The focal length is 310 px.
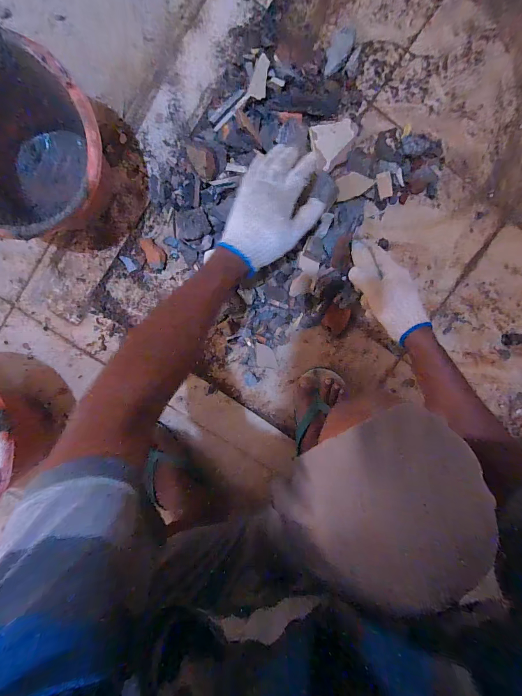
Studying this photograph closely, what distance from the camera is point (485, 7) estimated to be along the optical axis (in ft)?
1.663

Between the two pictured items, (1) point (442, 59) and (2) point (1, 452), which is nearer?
(2) point (1, 452)

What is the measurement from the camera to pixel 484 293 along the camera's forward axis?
59.8 cm

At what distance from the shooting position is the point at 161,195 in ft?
1.803

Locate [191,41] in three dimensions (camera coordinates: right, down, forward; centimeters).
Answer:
(-11.5, -50.6, 50.8)

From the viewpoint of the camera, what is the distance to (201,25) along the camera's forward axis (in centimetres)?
50.3

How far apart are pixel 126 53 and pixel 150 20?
62 mm

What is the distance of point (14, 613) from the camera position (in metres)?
0.161

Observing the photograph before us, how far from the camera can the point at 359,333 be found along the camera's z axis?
1.982 feet

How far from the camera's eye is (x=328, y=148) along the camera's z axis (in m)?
0.529

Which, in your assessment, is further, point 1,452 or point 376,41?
point 376,41

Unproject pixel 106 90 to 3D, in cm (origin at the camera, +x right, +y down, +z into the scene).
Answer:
(-25.9, -43.2, 51.6)

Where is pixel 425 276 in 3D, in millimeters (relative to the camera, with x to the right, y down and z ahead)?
(316, -137, 591)

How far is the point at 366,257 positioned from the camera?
0.524 m

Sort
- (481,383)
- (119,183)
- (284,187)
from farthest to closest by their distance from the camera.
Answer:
(481,383)
(119,183)
(284,187)

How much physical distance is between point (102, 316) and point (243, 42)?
20.70 inches

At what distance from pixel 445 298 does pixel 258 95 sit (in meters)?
0.491

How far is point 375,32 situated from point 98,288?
25.87 inches

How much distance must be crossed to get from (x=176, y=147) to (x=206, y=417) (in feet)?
1.630

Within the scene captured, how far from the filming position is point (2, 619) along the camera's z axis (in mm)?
158

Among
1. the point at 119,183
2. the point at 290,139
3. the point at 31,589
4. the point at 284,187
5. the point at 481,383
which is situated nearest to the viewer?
the point at 31,589

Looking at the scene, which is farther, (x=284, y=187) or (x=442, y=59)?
(x=442, y=59)

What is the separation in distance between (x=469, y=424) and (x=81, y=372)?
2.110 ft
